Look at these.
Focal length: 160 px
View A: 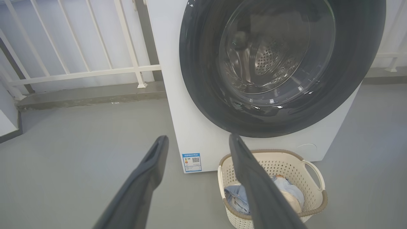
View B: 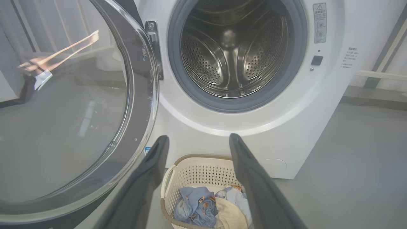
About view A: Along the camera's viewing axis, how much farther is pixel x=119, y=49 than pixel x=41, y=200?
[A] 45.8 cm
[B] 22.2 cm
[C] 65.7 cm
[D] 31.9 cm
A

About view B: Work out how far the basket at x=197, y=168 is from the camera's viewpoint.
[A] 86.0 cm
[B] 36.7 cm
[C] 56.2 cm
C

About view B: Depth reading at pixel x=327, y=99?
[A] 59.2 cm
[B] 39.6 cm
B

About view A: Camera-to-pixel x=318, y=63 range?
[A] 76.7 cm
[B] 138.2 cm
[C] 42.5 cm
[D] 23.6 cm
C

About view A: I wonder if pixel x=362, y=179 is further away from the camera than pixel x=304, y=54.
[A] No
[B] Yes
B

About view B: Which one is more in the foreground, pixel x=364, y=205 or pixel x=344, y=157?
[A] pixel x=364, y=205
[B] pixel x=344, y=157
A

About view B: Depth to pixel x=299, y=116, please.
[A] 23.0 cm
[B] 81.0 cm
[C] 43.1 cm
C

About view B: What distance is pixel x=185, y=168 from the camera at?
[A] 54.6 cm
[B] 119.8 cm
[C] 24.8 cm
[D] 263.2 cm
A

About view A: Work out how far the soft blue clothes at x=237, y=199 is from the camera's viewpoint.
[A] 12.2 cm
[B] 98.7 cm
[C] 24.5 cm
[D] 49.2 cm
D

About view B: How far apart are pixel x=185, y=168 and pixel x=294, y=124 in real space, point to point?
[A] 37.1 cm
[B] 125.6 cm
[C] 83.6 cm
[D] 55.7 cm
A

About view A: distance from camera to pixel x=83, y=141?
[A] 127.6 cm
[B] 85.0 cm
B

